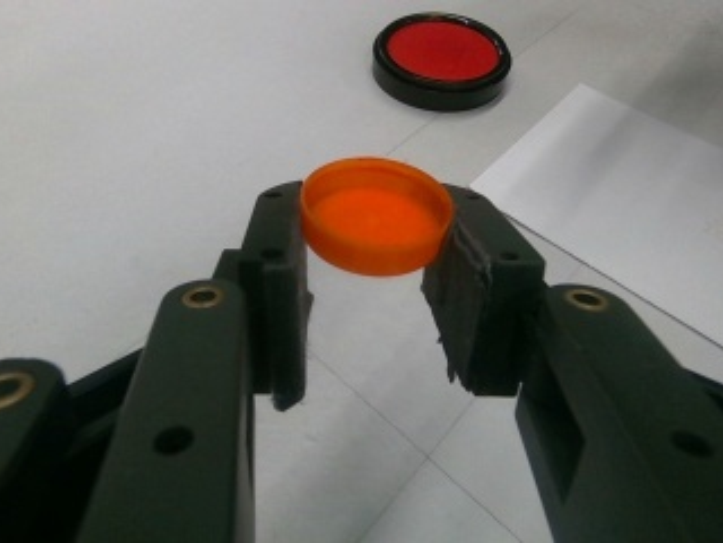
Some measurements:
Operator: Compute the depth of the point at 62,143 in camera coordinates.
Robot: 0.211 m
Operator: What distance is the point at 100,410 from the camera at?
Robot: 0.071 m
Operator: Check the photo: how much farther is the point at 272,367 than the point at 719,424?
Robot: 0.029 m
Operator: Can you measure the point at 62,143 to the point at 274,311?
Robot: 0.186 m
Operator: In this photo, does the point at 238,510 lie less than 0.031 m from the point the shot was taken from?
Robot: No
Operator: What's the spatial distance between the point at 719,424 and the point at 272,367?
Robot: 0.064 m
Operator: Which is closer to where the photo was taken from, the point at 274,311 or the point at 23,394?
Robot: The point at 23,394
